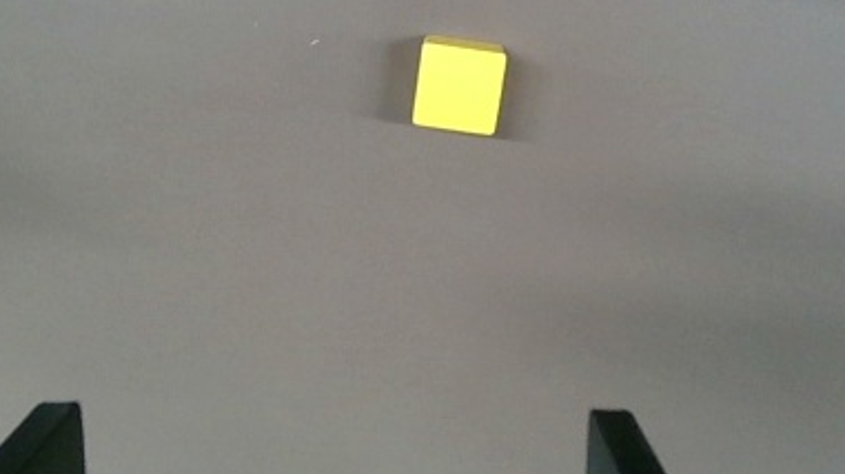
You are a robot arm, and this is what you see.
How far from the camera would you say the yellow block at column 462, row 71 is? Reply in plain English.

I'd say 51.1 cm.

I'm about to grab the yellow block at column 462, row 71. How wide is it? Reply in plain English.

Roughly 5.1 cm.

